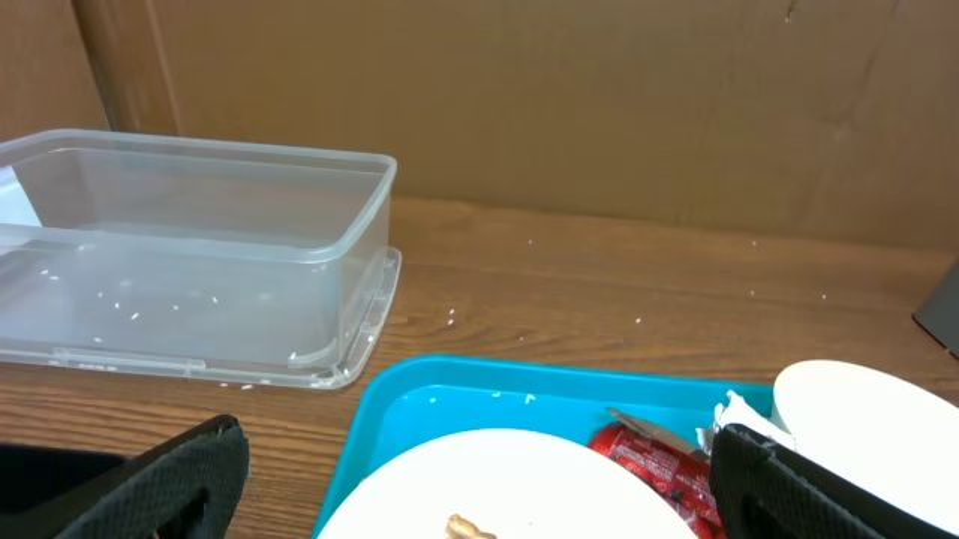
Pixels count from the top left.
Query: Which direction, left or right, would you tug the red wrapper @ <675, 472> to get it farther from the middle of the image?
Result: Right
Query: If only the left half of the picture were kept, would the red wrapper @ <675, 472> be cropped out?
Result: Yes
